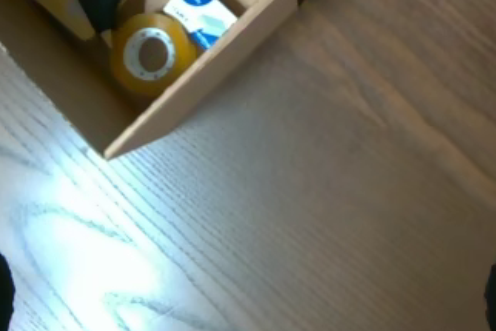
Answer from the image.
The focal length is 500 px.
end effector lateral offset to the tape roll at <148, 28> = 6.3 cm left
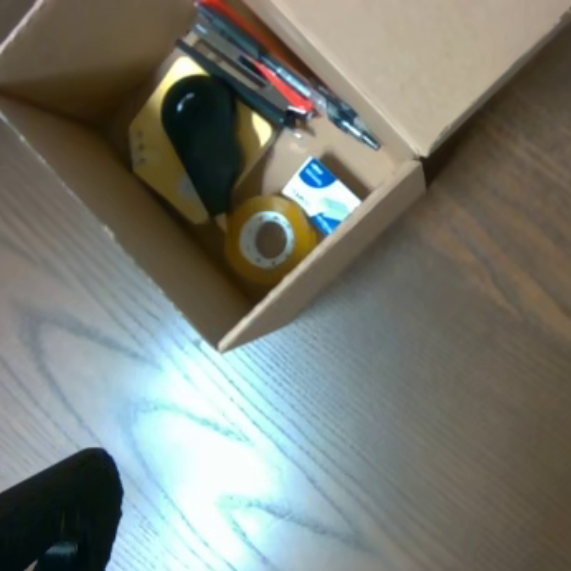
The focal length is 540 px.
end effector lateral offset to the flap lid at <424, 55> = 2.4 cm right
